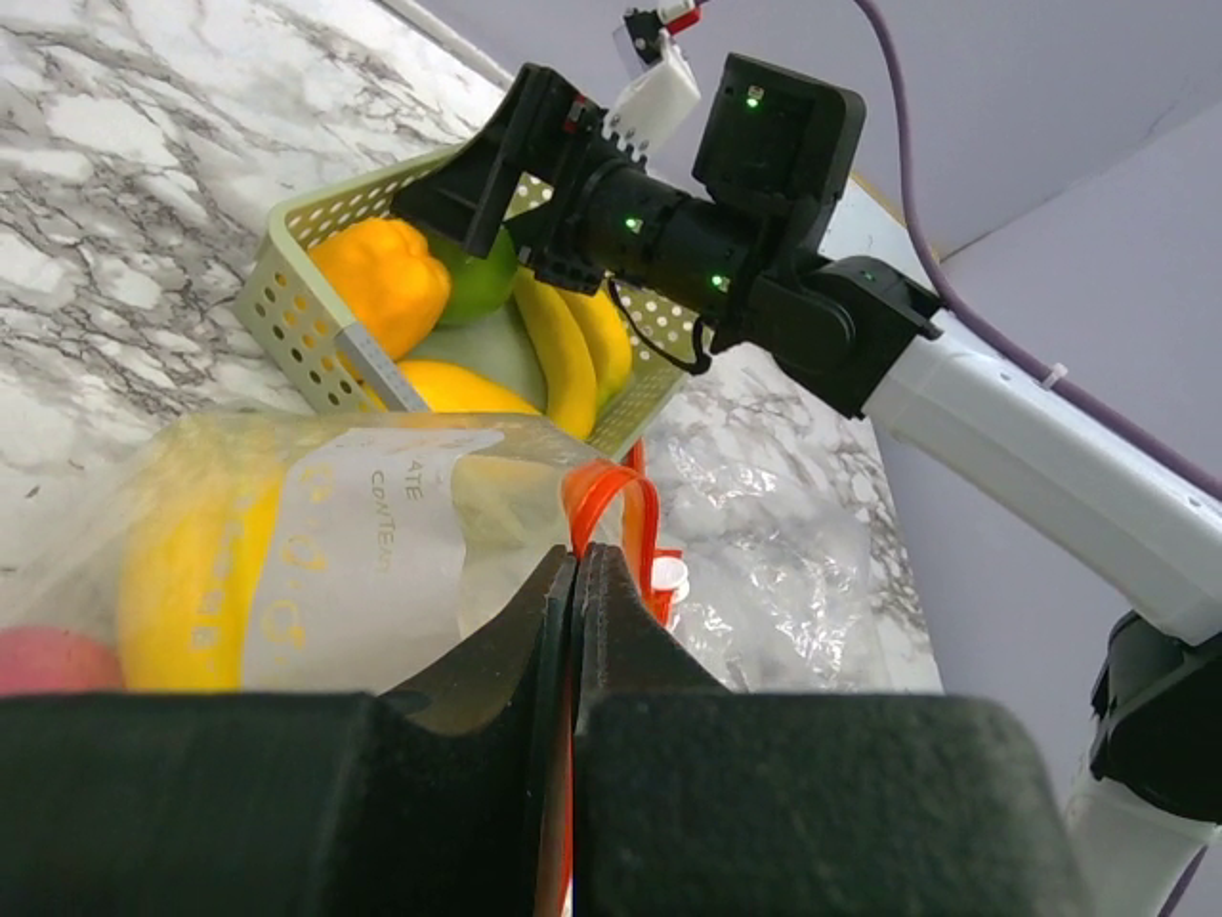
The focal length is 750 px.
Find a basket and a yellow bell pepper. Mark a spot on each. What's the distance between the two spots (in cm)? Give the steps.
Basket: pixel (287, 306), depth ≈ 36.6 cm
Yellow bell pepper: pixel (379, 266), depth ≈ 36.9 cm
Gap across the image ≈ 4.9 cm
Depth gap = 36.9 - 36.6 = 0.3 cm
Total distance = √(gap across the image² + depth gap²) = √(4.9² + 0.3²) = 4.9 cm
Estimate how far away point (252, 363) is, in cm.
39.8
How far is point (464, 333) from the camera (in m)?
0.51
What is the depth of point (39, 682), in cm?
26.7
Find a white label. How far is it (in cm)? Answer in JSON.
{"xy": [354, 610], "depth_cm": 15.3}
